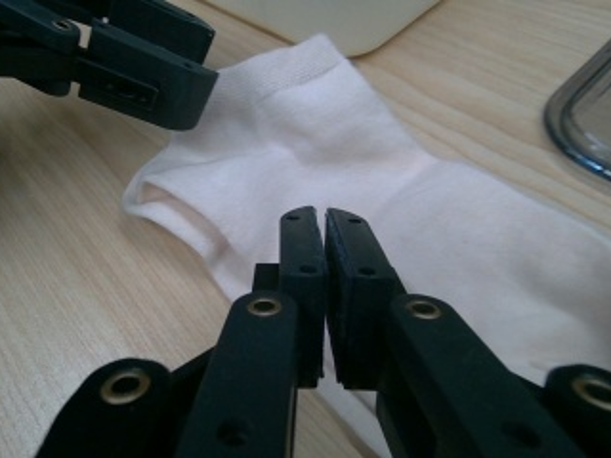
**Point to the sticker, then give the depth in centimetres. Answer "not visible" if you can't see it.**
not visible

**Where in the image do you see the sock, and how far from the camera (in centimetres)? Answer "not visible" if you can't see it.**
(415, 220), 13 centimetres

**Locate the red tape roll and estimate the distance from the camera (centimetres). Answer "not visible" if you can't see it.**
not visible

